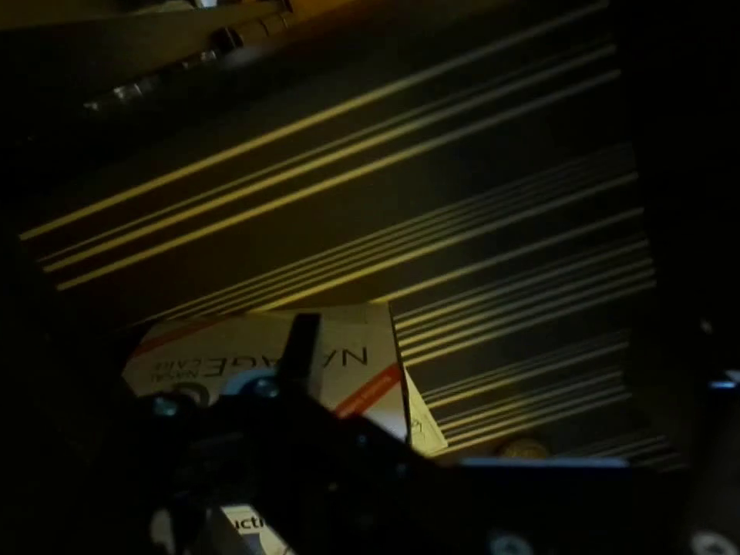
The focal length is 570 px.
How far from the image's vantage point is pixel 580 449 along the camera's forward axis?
45.6 cm

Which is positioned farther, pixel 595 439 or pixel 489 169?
pixel 595 439

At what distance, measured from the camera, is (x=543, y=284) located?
38.4 cm

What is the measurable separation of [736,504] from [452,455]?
0.390 meters

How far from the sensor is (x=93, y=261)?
0.365m

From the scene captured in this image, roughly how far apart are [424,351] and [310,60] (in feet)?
0.685

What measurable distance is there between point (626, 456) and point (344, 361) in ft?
0.920

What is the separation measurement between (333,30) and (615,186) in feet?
0.641

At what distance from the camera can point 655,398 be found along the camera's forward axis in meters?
0.144

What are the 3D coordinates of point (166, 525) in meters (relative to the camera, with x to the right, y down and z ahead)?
(-0.031, 0.037, 0.085)

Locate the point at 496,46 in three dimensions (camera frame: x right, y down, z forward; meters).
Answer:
(0.070, -0.128, 0.315)

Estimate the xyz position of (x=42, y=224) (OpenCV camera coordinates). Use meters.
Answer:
(-0.205, -0.033, 0.352)

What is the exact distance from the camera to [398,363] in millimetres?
319

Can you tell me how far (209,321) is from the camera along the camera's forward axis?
37.8 centimetres

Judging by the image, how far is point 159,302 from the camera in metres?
0.380

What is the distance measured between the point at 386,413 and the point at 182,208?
7.11 inches

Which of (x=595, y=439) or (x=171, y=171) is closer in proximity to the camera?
(x=171, y=171)

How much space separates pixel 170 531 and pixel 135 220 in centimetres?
29.9

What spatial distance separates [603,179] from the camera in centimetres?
35.2

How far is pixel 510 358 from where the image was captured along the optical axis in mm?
411
